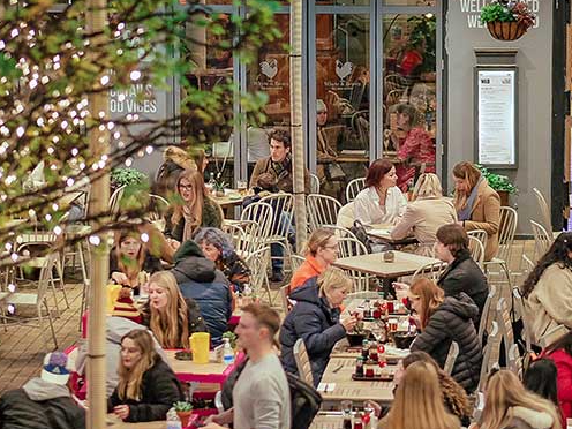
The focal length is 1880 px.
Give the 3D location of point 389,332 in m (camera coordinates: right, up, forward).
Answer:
(0.70, -0.81, 12.82)

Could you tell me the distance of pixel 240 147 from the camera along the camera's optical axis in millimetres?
20439

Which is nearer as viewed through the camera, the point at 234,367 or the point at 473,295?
the point at 234,367

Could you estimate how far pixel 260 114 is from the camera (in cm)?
698

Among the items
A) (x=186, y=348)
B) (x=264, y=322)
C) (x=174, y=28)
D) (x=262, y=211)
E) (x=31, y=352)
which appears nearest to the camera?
(x=174, y=28)

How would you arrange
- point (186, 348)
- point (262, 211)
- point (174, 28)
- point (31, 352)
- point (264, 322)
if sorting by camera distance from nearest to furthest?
point (174, 28)
point (264, 322)
point (186, 348)
point (31, 352)
point (262, 211)

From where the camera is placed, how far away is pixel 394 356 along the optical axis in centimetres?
1213

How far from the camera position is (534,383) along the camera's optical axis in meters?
10.4

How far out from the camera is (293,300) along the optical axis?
1234 cm

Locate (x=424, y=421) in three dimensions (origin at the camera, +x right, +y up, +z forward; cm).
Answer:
(67, -99, 902)

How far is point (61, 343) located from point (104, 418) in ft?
27.7

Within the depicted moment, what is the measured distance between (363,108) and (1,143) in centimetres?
1387

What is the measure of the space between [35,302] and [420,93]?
6.15 meters

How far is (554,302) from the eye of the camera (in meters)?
12.6

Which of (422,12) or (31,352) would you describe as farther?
(422,12)

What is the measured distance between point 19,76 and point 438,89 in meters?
14.3

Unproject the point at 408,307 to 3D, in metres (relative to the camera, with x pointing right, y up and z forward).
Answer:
(0.90, -0.68, 13.72)

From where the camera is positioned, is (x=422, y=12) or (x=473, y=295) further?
(x=422, y=12)

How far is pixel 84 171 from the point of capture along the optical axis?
678 cm

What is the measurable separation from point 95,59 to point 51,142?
0.37 metres

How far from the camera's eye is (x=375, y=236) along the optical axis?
1633cm

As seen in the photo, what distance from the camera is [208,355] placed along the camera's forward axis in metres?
12.2

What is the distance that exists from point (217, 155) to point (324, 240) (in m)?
8.09
